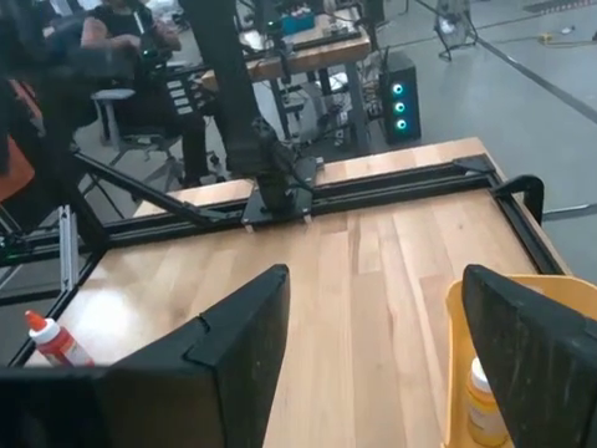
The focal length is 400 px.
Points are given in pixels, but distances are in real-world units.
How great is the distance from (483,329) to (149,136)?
2.448 m

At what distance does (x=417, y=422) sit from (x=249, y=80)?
0.501 metres

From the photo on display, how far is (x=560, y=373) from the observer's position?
0.062m

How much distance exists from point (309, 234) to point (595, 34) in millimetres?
4826

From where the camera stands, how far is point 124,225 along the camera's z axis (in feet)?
2.723

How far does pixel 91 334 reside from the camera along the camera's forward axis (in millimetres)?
619

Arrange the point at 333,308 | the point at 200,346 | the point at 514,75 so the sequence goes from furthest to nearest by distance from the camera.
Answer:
1. the point at 514,75
2. the point at 333,308
3. the point at 200,346

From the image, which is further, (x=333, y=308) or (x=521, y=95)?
(x=521, y=95)

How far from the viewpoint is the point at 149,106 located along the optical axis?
2213mm

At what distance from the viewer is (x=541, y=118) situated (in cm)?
282.3

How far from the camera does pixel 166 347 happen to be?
2.61 inches

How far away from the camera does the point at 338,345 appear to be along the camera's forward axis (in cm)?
48.5

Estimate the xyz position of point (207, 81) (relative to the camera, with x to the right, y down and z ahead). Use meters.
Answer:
(-0.427, -0.675, 1.946)

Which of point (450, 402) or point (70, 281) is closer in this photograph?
point (450, 402)

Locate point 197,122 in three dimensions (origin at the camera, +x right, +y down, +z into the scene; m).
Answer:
(-0.543, -0.551, 2.238)

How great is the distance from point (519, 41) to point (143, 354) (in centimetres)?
539.7

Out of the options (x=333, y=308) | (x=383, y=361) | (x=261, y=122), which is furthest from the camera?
(x=261, y=122)

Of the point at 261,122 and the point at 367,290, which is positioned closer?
the point at 367,290

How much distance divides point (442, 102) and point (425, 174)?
3.142 meters

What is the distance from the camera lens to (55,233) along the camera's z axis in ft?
2.812

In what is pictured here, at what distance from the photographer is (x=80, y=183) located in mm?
737

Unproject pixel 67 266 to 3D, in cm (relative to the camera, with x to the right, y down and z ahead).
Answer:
(-40.4, 7.5, 74.2)

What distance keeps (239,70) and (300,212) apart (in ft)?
0.829
